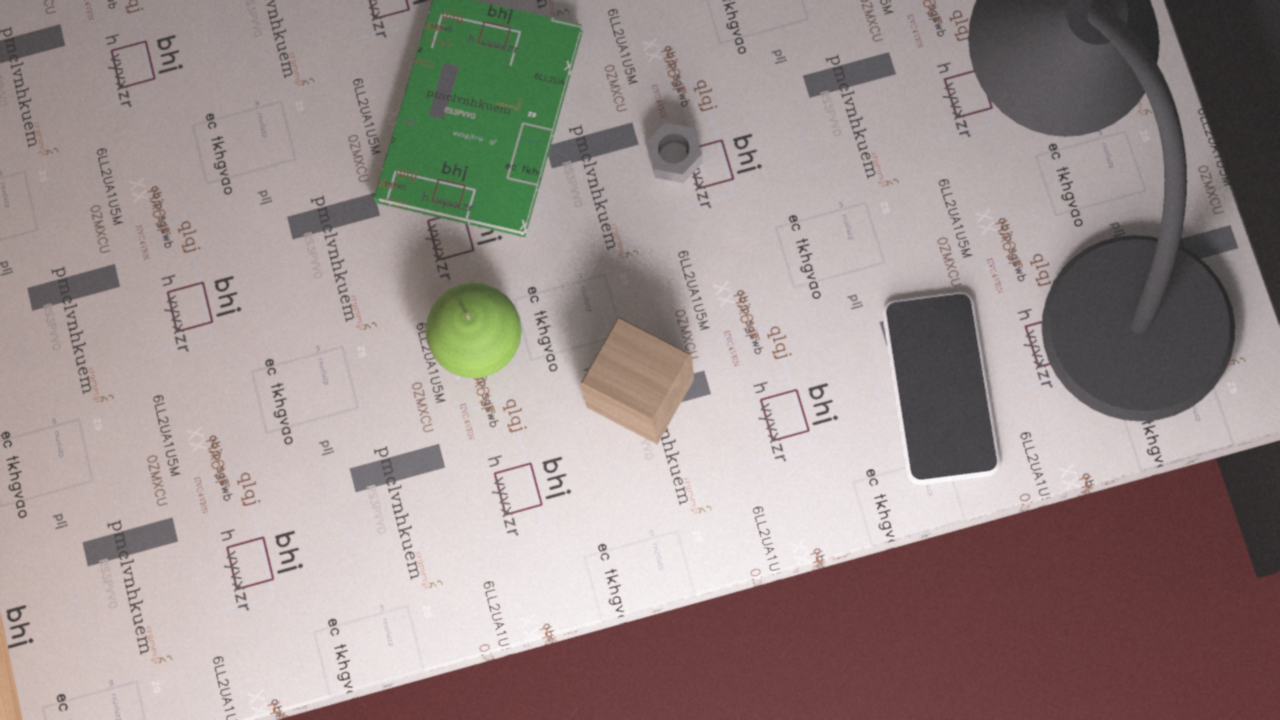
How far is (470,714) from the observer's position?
2606 mm

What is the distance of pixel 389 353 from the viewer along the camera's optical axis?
6.397ft

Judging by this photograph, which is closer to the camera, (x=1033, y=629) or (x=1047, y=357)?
(x=1047, y=357)

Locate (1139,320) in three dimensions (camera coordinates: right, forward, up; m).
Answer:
(0.366, 1.880, 0.029)

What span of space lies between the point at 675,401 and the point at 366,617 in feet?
0.914

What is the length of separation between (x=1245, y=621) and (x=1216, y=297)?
0.771 m

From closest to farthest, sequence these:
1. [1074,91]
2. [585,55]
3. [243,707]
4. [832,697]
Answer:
[1074,91] < [243,707] < [585,55] < [832,697]

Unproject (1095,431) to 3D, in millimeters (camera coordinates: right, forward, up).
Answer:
(339, 1908, -53)

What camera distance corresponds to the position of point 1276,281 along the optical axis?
7.349 ft

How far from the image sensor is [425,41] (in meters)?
1.999

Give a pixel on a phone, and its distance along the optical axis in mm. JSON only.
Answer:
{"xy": [941, 388], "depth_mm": 1914}

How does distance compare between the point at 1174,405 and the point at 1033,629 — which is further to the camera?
the point at 1033,629

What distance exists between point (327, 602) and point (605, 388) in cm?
26.4

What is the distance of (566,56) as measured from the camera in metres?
1.991

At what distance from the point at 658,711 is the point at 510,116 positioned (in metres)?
0.832

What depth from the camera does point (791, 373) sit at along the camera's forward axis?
1.931 meters

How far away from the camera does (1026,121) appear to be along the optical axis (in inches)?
67.34

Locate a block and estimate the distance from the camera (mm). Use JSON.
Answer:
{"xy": [637, 380], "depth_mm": 1859}

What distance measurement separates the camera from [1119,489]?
103.74 inches
